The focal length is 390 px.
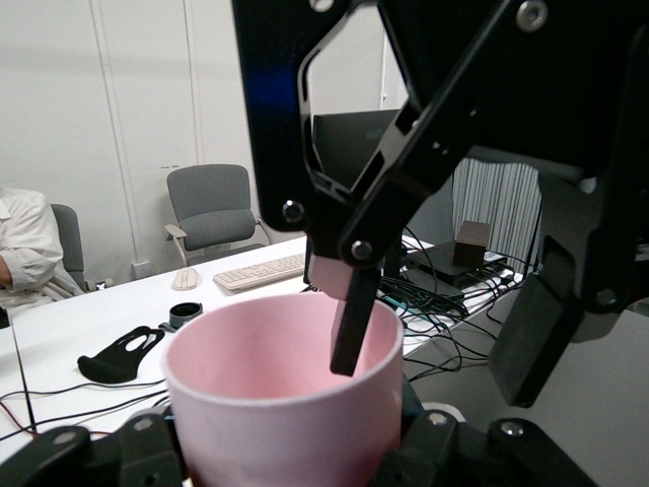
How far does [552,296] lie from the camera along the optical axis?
0.13 metres

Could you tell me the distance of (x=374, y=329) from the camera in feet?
0.44

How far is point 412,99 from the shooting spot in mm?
107

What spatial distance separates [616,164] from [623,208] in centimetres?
1.3

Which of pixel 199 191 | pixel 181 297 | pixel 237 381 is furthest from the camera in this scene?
pixel 199 191

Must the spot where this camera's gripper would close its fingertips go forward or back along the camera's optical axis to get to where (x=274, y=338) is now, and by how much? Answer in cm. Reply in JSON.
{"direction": "back", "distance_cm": 2.1}

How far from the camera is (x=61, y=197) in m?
1.84

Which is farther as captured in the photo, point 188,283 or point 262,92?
point 188,283

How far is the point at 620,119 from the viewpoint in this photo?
0.10 metres

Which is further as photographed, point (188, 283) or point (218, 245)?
point (218, 245)

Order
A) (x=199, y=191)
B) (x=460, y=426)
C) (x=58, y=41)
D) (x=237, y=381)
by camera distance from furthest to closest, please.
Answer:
1. (x=199, y=191)
2. (x=58, y=41)
3. (x=237, y=381)
4. (x=460, y=426)

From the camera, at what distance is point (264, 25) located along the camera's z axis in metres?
0.09

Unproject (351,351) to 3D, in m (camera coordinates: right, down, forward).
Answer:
(0.008, 0.033, 0.125)

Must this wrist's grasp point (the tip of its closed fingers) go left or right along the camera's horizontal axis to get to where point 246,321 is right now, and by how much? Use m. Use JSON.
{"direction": "left", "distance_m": 0.018}

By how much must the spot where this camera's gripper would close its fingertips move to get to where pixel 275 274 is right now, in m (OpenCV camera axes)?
(-0.141, 0.015, 0.972)

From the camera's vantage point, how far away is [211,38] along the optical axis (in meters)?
2.06

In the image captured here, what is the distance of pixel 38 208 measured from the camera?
107.4cm

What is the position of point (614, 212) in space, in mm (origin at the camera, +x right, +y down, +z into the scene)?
(78, -10, 106)

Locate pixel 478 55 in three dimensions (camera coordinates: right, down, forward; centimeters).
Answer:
(3.5, -4.5, 9.1)

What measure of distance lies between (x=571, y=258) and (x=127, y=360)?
2.743 feet

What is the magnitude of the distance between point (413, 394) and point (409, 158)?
79mm

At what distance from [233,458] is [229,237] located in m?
2.14

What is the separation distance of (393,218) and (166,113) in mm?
2223

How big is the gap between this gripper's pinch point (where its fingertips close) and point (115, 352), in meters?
0.78

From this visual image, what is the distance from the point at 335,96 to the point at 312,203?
2496mm

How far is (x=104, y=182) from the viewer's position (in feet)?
6.36

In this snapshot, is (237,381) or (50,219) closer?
(237,381)
